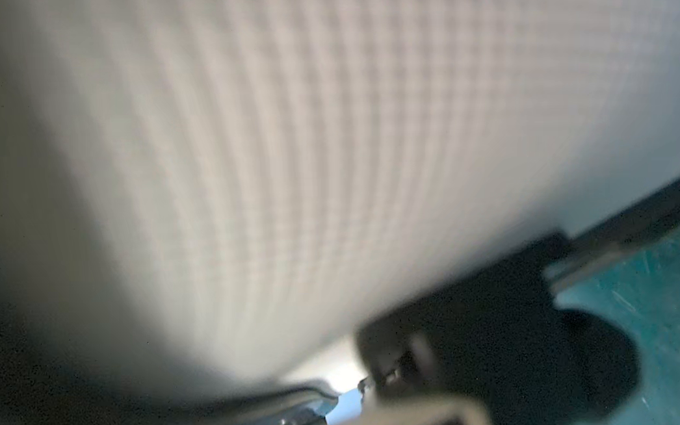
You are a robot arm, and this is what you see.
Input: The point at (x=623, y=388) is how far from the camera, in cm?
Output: 7.0 cm
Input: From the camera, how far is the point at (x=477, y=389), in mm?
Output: 67 mm
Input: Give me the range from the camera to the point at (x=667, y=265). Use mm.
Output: 95 mm
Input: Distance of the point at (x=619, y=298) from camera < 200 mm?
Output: yes
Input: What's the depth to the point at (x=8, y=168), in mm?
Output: 41 mm
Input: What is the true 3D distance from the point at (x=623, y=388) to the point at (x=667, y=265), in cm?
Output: 4.3 cm
